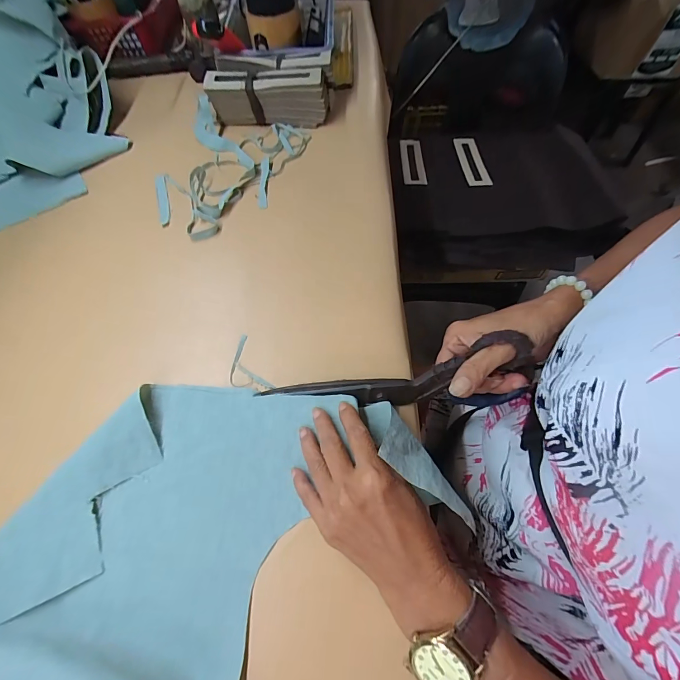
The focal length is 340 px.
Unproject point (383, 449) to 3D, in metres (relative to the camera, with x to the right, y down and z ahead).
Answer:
(0.030, 0.075, 0.232)

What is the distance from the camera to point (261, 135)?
49.4 centimetres

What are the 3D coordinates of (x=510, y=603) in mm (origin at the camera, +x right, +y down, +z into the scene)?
(165, 254, 327)

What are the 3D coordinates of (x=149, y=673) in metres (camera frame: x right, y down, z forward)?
(-0.120, 0.209, 0.213)

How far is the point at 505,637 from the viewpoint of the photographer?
0.200 m

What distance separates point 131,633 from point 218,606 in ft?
0.183

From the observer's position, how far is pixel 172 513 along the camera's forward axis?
26.6 cm

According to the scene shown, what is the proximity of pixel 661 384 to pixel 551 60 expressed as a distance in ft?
3.528

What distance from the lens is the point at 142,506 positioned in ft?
0.881

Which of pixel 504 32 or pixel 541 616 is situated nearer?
pixel 541 616

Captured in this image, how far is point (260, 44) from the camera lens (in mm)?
480

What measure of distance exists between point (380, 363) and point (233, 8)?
67.3 cm

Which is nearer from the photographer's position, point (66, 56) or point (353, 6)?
point (66, 56)

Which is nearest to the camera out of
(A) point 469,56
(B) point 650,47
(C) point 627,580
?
(C) point 627,580

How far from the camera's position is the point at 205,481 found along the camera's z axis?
275 millimetres

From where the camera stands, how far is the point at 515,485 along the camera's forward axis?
28.7cm

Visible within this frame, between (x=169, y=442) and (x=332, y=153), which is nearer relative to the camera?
(x=169, y=442)

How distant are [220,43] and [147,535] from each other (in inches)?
23.05

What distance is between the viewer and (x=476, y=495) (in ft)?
1.101

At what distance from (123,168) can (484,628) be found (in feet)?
2.052

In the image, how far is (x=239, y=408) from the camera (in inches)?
11.87

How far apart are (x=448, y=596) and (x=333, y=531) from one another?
0.078 metres

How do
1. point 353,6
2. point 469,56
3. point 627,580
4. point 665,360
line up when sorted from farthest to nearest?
1. point 469,56
2. point 353,6
3. point 627,580
4. point 665,360
